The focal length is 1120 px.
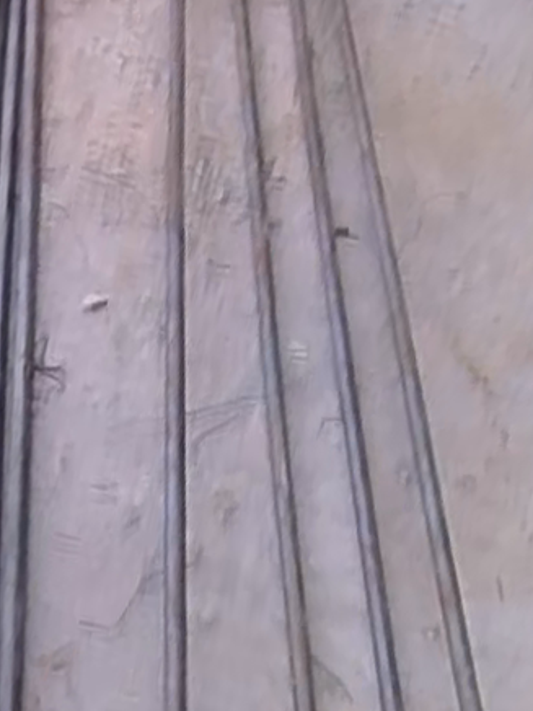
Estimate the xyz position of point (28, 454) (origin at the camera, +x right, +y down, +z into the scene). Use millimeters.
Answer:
(-116, 49, 562)

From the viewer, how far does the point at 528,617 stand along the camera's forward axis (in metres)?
0.511

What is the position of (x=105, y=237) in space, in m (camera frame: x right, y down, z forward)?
(-0.091, -0.066, 0.668)

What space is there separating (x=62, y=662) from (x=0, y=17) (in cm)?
45.5

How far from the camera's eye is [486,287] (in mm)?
638

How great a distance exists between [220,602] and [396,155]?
307 mm

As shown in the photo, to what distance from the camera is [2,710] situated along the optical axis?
47.3 cm

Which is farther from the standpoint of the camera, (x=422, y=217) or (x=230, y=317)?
(x=422, y=217)

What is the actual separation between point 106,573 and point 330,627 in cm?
10.8

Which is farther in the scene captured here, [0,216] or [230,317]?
[0,216]

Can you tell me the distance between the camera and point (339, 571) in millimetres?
535

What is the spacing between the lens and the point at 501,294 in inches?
25.02

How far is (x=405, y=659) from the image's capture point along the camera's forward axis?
498 mm

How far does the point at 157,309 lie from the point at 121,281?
33 mm

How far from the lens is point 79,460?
566 millimetres

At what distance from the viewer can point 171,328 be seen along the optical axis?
0.562m

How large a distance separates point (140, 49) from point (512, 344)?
31.9cm

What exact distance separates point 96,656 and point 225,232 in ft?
0.882

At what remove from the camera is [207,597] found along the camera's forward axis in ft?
1.704

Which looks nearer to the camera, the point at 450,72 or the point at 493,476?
the point at 493,476

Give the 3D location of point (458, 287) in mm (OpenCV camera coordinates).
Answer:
(109, -38, 639)
